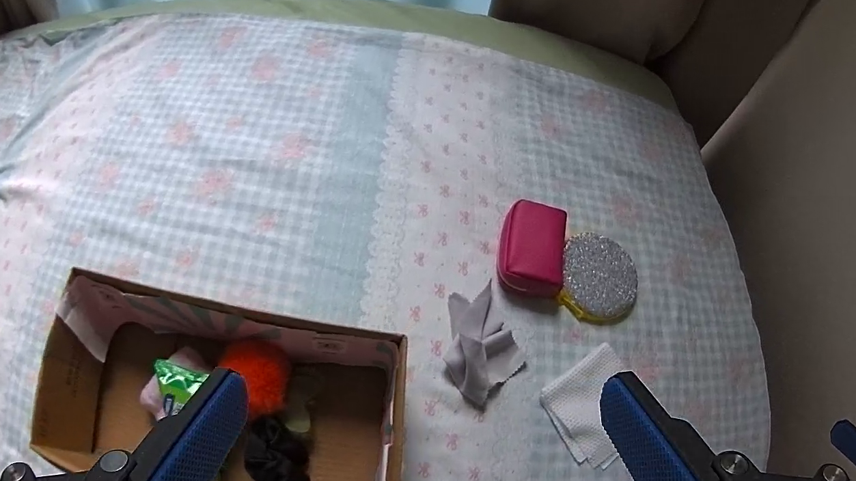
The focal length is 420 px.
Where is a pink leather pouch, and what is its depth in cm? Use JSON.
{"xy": [533, 228], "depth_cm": 45.1}
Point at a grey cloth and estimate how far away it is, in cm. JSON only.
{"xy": [484, 354], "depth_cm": 40.0}
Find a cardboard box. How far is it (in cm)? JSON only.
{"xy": [108, 333], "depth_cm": 33.7}
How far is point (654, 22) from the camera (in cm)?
62.5
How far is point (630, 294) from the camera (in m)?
0.45
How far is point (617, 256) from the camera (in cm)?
47.6
